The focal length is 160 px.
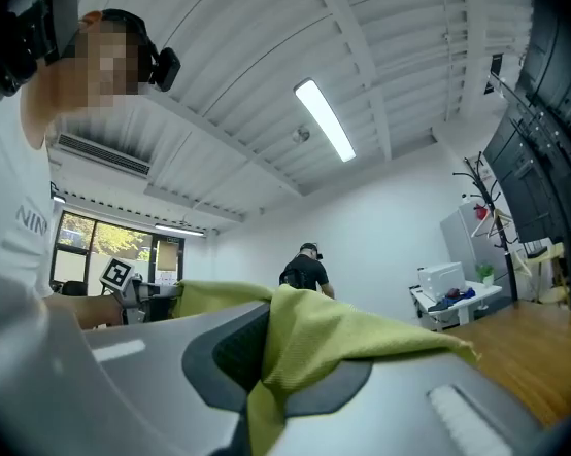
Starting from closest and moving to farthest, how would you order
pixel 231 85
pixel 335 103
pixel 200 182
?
pixel 231 85 → pixel 335 103 → pixel 200 182

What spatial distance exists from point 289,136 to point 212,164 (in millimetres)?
1220

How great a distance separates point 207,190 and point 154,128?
1485 millimetres

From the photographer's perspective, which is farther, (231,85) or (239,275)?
(239,275)

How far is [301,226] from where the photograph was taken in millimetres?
2832

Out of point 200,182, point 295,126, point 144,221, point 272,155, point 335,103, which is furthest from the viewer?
point 144,221

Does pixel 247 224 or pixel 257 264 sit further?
pixel 247 224

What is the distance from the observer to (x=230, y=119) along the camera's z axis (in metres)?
1.50

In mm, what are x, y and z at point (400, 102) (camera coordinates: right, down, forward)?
(1435, -1551, 1331)

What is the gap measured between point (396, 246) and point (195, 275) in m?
4.78

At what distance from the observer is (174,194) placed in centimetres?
263.3

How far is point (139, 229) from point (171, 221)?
0.90 meters

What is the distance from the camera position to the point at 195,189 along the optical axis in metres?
2.64

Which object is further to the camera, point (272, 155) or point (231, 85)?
point (272, 155)

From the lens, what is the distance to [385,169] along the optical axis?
2.11 meters

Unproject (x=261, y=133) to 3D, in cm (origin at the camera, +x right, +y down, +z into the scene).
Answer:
(-30.3, -118.7, 175.0)

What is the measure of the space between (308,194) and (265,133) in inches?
56.63

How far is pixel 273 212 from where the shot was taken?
3.31 metres

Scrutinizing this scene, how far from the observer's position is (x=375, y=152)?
7.230 feet

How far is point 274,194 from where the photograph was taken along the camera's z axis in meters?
3.06

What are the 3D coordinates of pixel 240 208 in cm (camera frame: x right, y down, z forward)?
(-104.1, -45.3, 350.9)

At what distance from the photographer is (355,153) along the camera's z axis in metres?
1.68

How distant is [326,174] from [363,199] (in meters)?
0.83
